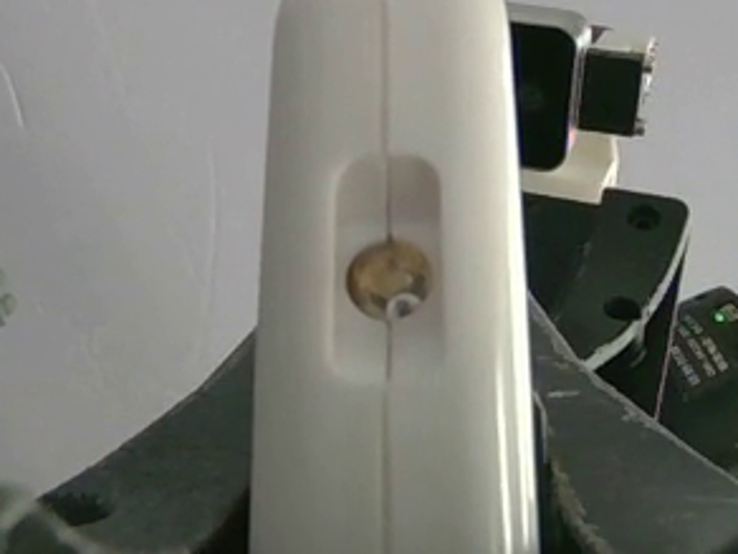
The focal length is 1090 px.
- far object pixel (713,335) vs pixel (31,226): pixel (31,226)
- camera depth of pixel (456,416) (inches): 2.5
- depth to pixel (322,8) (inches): 2.9
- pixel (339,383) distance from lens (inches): 2.5
